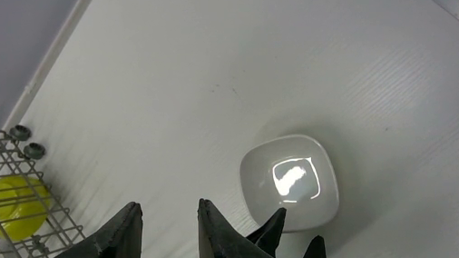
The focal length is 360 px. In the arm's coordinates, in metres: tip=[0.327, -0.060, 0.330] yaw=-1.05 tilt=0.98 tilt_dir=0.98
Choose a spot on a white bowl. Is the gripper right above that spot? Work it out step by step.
White bowl: at (286, 173)
Where the gripper would land: (329, 167)
Offset right in the image ≈ -0.049 m
Offset up in the image ≈ -0.007 m
Image right, in the arm's axes = (cos(yaw), sin(yaw)) = (cos(-1.05), sin(-1.05)) = (0.498, -0.867)
Image up, in the arm's axes = (-sin(yaw), cos(yaw)) = (0.867, 0.498)
Move = offset right · image right + offset up · image up = -0.049 · (0.498, -0.867) + (-0.007) · (0.867, 0.498) = (-0.030, 0.039) m
Goal = tip + move = (0.327, -0.060) + (-0.030, 0.039) = (0.297, -0.021) m
Distance to move = √((-0.030)² + 0.039²) = 0.049 m
Lined up (within 0.02 m)? 0.049 ≥ 0.02, so no
